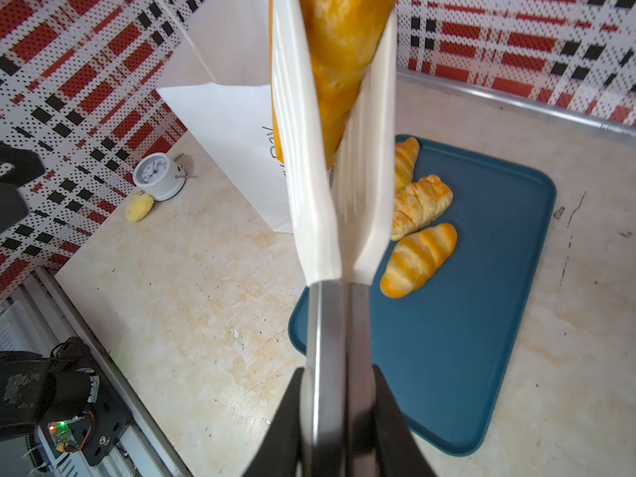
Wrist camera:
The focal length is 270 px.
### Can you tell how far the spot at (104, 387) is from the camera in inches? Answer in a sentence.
Seen from the camera, the spot at (104, 387) lies at a depth of 17.3 inches.

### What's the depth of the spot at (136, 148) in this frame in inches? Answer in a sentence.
The camera sees the spot at (136, 148) at a depth of 25.6 inches.

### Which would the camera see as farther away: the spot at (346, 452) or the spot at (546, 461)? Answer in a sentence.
Comparing the spot at (346, 452) with the spot at (546, 461), the object at greater depth is the spot at (546, 461).

